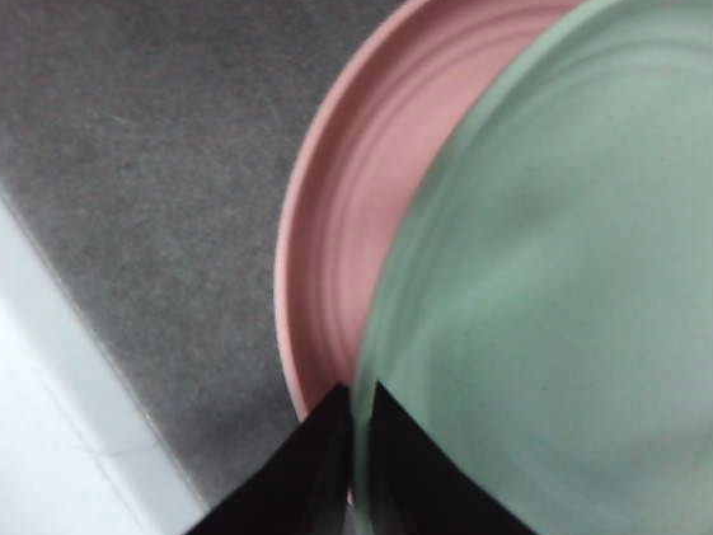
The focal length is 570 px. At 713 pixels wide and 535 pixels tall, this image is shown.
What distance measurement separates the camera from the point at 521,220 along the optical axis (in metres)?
0.126

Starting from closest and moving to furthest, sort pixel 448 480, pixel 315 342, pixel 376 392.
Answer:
pixel 448 480, pixel 376 392, pixel 315 342

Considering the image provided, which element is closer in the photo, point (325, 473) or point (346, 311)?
point (325, 473)

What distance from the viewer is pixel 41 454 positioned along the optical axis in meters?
0.184

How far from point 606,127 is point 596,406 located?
0.220 feet

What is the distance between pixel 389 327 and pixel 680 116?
88 millimetres

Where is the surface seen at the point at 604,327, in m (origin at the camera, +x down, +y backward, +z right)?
(0.014, -0.139, 0.060)

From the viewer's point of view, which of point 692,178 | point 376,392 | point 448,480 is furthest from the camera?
point 692,178

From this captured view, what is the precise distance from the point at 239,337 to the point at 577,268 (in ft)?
0.361

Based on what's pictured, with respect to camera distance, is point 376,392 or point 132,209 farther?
point 132,209

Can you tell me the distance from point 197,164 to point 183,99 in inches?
0.82

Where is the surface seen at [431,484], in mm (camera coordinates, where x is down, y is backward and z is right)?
(31, -81, 11)

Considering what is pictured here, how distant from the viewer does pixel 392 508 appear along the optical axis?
88 millimetres

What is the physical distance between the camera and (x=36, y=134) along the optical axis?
17.8 cm

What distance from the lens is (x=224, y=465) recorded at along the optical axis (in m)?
0.193

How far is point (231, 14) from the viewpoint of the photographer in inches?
7.32

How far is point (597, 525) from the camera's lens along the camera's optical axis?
14.7 centimetres

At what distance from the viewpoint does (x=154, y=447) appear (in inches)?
7.48

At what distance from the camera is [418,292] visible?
0.115 meters

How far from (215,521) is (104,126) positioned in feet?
0.477

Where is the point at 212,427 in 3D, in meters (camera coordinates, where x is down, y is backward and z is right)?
(0.054, -0.192, -0.048)

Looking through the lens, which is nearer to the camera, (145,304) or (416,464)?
(416,464)

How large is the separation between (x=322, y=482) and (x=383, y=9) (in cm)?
16.3
